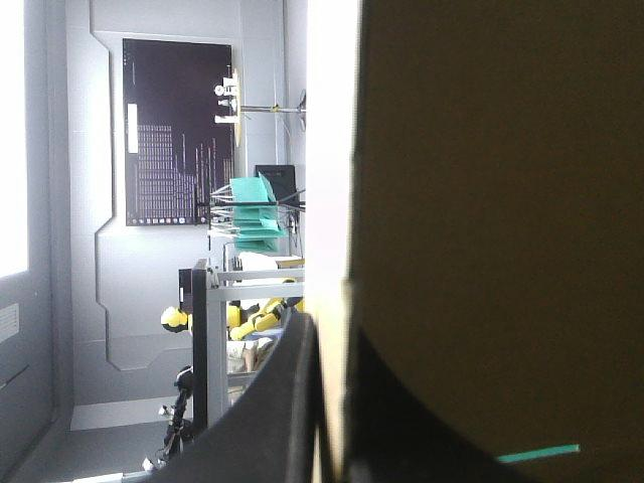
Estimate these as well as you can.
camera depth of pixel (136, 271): 5.51 meters
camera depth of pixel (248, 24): 5.50 meters
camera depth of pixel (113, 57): 5.25 meters
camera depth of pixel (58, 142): 5.22 meters
